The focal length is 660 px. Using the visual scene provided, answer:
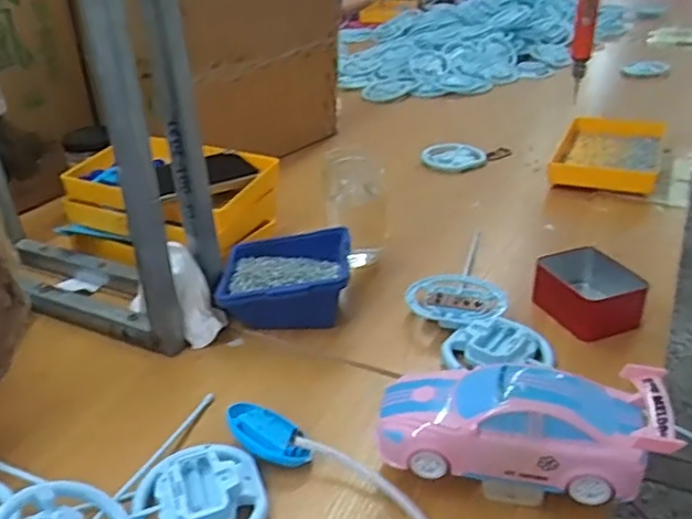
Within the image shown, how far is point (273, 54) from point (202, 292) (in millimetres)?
488

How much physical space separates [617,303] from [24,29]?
0.837 metres

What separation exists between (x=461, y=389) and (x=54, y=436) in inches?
14.77

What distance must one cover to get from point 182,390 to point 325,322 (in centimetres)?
16.1

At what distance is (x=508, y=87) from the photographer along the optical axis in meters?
1.355

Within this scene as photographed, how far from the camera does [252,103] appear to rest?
1.027m

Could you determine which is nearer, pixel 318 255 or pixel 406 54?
pixel 318 255

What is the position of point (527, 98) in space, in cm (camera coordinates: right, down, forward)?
(35.6, -31.6, 132.3)

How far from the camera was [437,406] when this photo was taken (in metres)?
0.494

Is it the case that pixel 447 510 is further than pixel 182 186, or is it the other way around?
pixel 182 186

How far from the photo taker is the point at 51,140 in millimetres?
993

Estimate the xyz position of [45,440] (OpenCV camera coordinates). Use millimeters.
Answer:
(-275, 165, 591)

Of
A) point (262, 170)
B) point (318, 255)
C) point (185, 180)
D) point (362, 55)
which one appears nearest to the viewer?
point (185, 180)

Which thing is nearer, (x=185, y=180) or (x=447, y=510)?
(x=447, y=510)

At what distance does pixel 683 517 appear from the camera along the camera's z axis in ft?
4.282

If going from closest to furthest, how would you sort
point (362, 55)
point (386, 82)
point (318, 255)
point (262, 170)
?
point (318, 255), point (262, 170), point (386, 82), point (362, 55)

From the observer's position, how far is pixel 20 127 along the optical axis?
3.167 feet

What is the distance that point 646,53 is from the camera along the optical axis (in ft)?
4.616

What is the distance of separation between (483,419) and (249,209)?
1.391 ft

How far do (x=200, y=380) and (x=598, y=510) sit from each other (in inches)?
14.58

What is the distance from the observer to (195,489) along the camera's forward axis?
499 mm

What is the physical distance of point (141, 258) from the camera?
0.626 m

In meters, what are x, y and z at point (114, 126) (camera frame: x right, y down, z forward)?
(-0.199, -0.114, 0.561)
